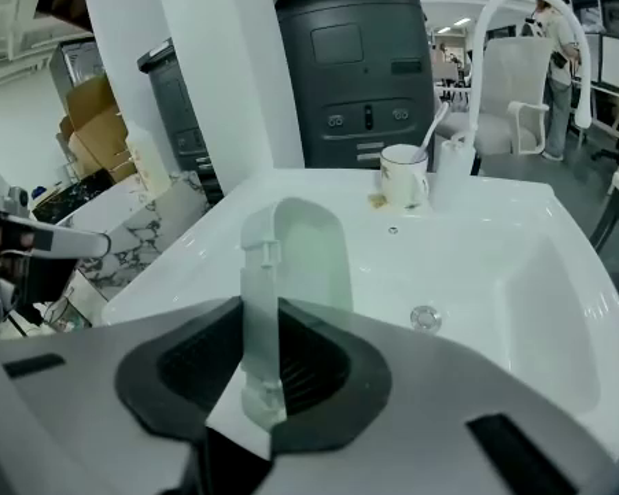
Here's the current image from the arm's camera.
From the camera, how far is the spot at pixel <272, 89>? Tell me briefly.
41.7 cm, roughly.
Estimate the distance that separates the mug at pixel <404, 176> and the spot at pixel <272, 89>. Tell me briefly.
My estimate is 38.2 cm.
Compute the depth of the mug at pixel <404, 176> in camera coordinates. Tell me briefly.
Roughly 31.6 cm.
